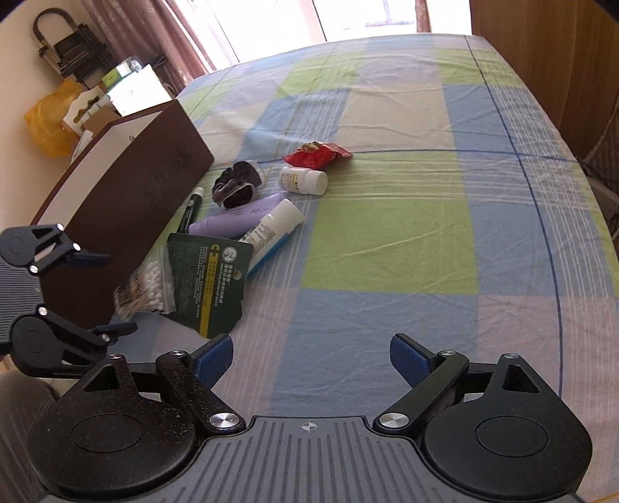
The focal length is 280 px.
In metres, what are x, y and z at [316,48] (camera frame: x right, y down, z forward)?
(0.020, -0.528, 0.549)

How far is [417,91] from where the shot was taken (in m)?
0.352

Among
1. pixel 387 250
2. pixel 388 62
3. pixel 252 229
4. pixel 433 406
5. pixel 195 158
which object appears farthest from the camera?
pixel 388 62

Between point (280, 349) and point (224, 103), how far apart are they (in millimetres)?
515

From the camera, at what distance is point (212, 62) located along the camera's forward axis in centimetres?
136.2

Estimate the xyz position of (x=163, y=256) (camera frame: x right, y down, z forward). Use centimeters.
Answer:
(-15.3, -1.2, 28.0)

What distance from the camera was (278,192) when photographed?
32.4 cm

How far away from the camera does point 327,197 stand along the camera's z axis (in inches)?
11.71

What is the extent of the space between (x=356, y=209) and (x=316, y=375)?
16.0 cm

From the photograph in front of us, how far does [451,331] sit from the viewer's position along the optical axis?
0.195 meters

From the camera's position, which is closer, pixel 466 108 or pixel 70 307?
pixel 70 307

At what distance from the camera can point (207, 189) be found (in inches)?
14.62

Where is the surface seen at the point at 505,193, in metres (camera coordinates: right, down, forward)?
(0.197, -0.074, 0.233)

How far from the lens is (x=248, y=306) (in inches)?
10.22

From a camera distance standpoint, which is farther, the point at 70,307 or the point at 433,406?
the point at 70,307

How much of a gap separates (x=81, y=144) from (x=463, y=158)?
1.365 meters

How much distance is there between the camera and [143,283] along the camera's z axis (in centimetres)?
27.0

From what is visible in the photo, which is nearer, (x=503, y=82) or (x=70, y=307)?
(x=70, y=307)

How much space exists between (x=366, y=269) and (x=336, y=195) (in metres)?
0.095

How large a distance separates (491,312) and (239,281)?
0.693 feet

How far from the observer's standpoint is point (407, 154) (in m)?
0.295

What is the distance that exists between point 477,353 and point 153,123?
41.8 centimetres

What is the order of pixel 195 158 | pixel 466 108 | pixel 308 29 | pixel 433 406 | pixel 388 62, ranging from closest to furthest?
pixel 433 406
pixel 466 108
pixel 195 158
pixel 388 62
pixel 308 29
